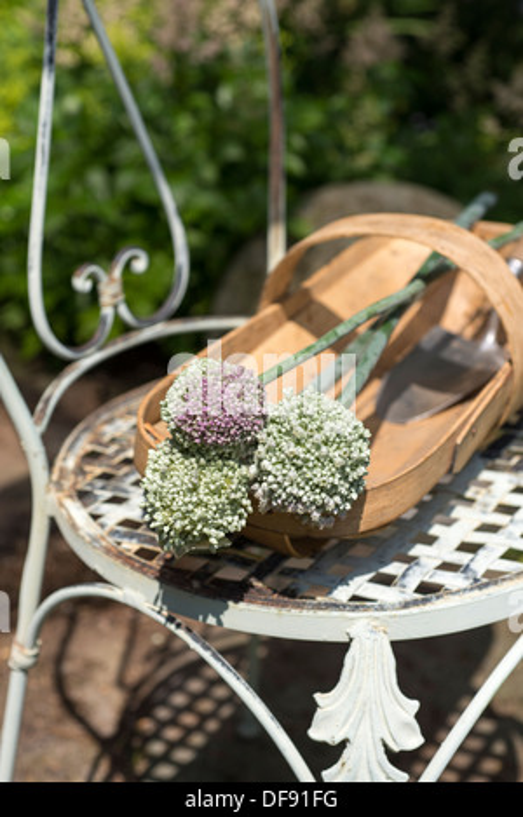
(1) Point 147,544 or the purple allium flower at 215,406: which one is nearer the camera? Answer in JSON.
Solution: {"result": "purple allium flower at 215,406"}
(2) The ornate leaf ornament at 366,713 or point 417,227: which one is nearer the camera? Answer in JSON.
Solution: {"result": "ornate leaf ornament at 366,713"}
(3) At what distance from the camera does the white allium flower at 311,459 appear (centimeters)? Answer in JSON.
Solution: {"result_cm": 98.6}
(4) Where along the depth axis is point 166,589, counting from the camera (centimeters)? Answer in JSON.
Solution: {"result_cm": 110.3}
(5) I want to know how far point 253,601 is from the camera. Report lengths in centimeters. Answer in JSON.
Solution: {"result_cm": 107.7}
